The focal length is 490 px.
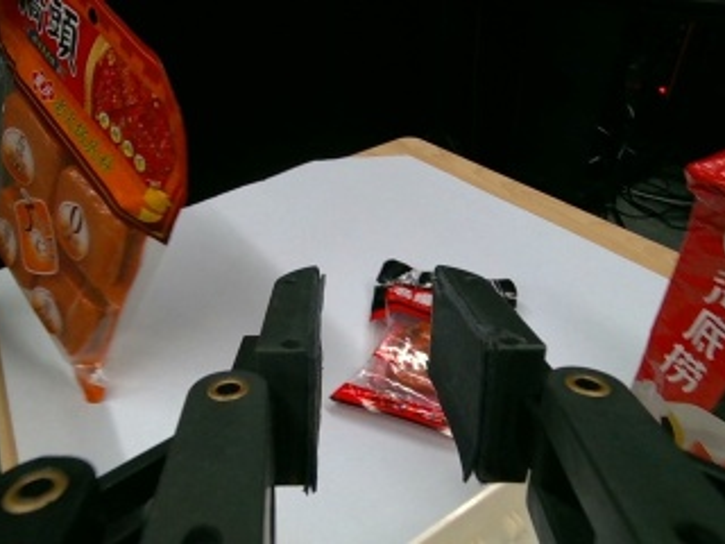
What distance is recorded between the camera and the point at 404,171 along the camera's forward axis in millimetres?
627

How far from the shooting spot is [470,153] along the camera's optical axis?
5.527ft

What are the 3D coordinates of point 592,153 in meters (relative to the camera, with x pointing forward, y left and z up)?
(1.647, -0.748, 0.389)

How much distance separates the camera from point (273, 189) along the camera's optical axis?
0.593 metres

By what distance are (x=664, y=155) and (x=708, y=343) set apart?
2.079m

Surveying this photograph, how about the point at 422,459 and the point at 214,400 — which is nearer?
the point at 214,400

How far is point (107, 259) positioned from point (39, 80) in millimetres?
117

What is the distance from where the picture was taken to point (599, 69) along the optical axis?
57.71 inches

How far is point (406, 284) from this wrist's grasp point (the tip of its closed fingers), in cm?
31.7

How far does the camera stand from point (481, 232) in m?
0.515

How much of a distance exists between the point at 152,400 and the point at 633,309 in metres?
0.387

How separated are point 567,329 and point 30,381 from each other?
423mm

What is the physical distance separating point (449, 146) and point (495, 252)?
4.093 ft

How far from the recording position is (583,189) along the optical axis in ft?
5.539

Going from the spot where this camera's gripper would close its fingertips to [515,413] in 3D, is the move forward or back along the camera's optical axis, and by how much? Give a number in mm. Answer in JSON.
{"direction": "back", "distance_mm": 36}

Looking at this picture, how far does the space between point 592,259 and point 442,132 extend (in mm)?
1254

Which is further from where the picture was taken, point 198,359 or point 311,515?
point 198,359

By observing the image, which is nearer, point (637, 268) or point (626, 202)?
point (637, 268)

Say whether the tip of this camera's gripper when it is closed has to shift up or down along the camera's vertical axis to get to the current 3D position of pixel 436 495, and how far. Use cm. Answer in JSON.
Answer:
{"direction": "down", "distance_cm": 12.3}

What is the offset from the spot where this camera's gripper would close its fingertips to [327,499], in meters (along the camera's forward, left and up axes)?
(0.177, 0.023, -0.126)

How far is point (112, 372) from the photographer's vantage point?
368mm

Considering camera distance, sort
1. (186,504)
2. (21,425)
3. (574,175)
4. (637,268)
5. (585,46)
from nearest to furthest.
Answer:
(186,504) < (21,425) < (637,268) < (585,46) < (574,175)

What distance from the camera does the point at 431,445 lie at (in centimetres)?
31.8

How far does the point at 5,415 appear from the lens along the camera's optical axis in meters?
0.346

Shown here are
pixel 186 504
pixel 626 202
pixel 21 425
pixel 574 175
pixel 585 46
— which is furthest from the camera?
pixel 626 202

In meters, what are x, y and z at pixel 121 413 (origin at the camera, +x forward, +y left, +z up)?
(0.338, 0.172, -0.101)

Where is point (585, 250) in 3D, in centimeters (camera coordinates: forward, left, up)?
(48.5, -21.4, 2.1)
